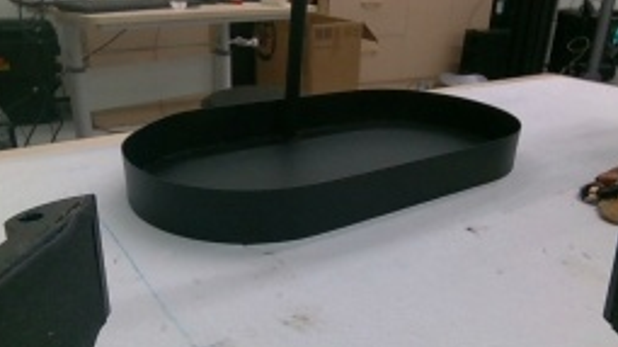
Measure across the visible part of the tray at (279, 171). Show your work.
Physical size ≈ 25.7 cm
Edges: (127, 189), (516, 140)
Apparent size = sqrt((516 - 127)^2 + (189 - 140)^2) = 392 px
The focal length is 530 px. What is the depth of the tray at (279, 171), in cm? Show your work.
Depth = focal length * physical size / apparent size = 530 * 25.7 / 392 = 34.7 cm
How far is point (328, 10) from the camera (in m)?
2.655
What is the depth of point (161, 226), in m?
0.286
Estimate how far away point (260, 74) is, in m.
2.491
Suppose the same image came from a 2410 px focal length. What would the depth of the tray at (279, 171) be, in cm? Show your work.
Depth = focal length * physical size / apparent size = 2410 * 25.7 / 392 = 158.0 cm
